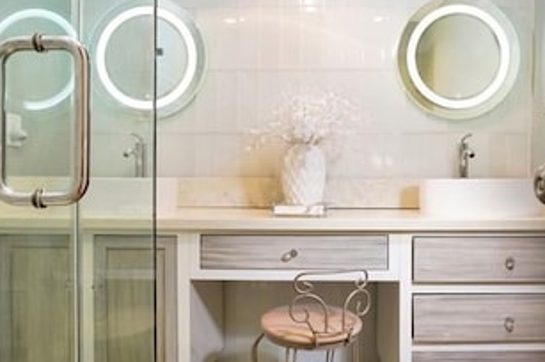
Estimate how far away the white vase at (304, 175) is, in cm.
184.8
